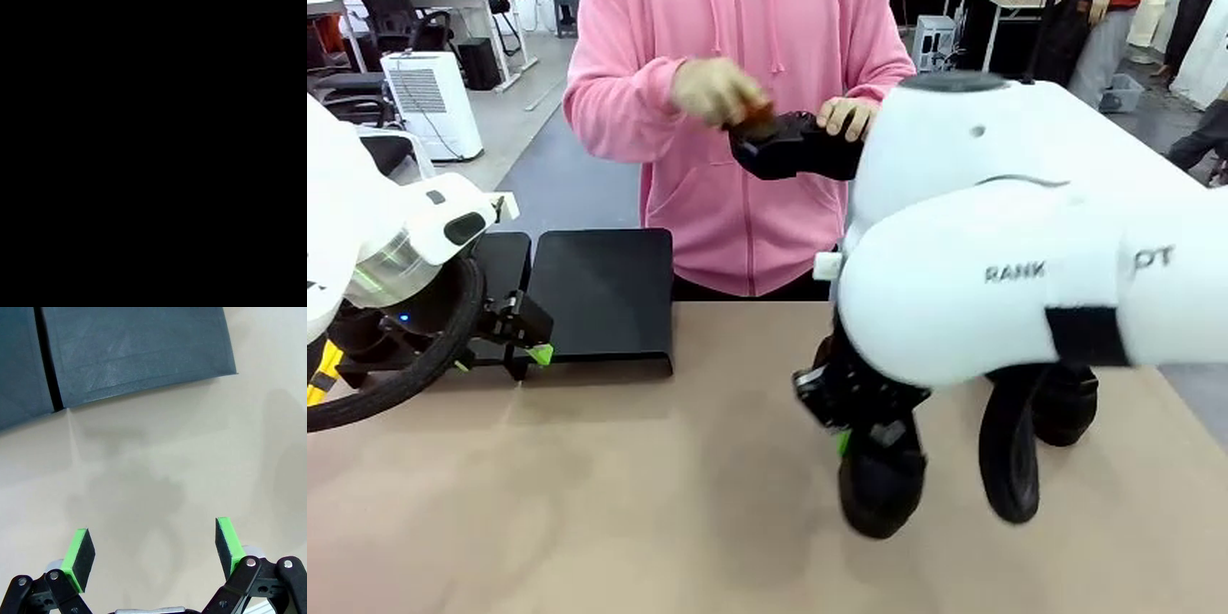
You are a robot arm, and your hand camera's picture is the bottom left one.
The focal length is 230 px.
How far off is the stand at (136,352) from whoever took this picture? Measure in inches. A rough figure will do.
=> ~9 in
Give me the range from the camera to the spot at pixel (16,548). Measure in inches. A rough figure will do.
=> ~12 in
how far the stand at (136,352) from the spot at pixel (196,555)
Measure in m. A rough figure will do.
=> ~0.29 m
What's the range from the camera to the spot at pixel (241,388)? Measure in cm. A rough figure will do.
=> ~33 cm
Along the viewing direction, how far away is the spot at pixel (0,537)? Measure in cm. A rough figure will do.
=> ~29 cm
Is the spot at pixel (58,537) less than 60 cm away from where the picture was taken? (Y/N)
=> Y
